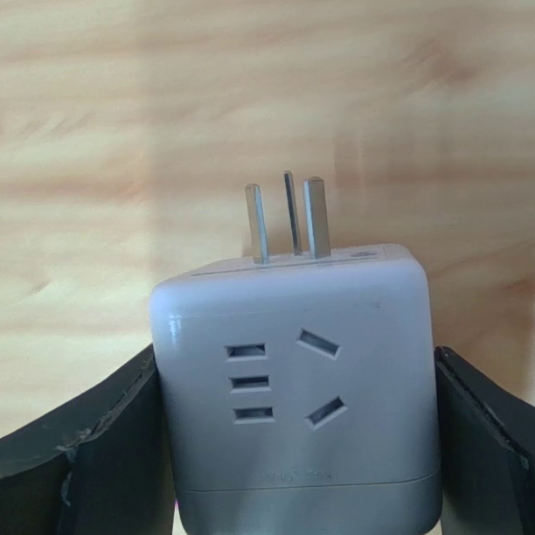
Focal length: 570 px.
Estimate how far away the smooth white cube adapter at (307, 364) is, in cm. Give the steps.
Physical size ≈ 5.2 cm
Edge pixels: (159, 374), (432, 356)
Apparent size = √((432 - 159)² + (374 - 356)²) = 274 px
Distance = focal length · physical size / apparent size = 570 · 5.2 / 274 = 10.8 cm
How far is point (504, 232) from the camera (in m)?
0.149
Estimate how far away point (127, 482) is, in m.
0.086
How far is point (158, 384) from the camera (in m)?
0.109
